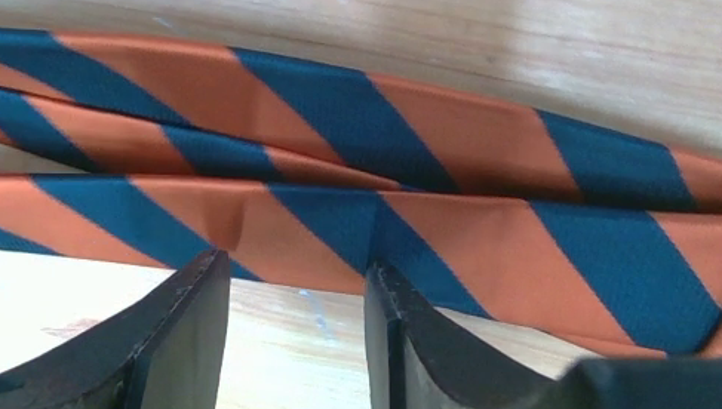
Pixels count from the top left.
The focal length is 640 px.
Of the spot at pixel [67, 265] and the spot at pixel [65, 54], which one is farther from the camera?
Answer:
spot at pixel [67, 265]
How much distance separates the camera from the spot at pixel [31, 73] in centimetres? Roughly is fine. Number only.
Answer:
15
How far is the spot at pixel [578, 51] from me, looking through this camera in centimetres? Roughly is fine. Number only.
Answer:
14
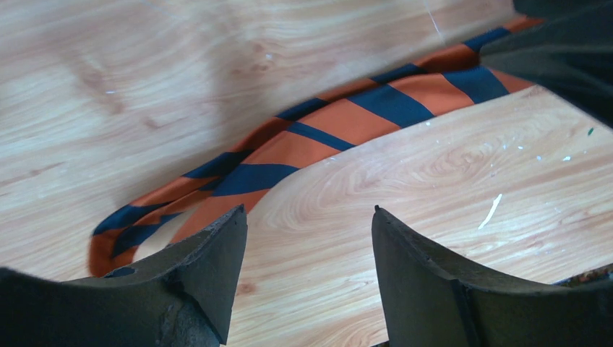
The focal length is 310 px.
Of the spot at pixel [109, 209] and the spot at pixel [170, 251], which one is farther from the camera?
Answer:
spot at pixel [109, 209]
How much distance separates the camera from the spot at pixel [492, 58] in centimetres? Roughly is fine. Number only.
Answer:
13
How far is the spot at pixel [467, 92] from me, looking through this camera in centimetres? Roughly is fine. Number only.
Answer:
20
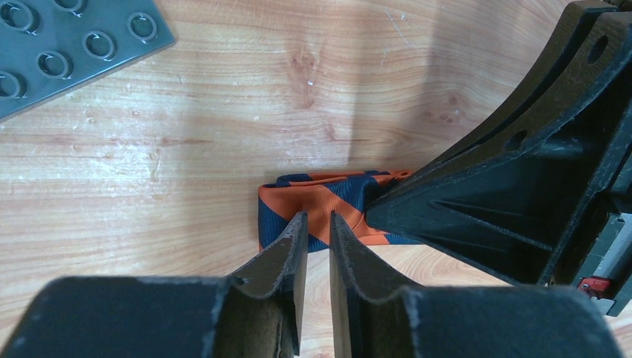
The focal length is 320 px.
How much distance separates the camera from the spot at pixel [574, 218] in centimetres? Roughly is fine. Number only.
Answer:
11
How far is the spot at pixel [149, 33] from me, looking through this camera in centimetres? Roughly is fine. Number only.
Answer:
12
